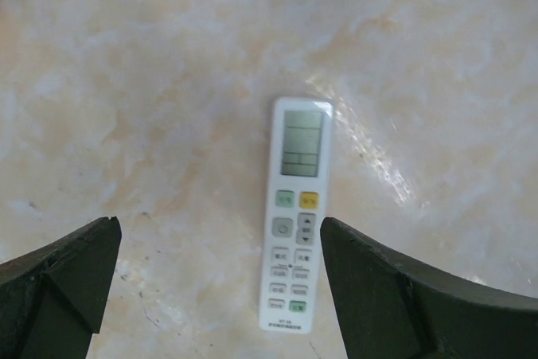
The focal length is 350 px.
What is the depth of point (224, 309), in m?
0.246
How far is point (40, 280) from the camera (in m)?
0.085
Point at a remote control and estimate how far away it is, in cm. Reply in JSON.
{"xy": [302, 115], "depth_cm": 19.9}
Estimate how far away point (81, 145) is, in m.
0.235
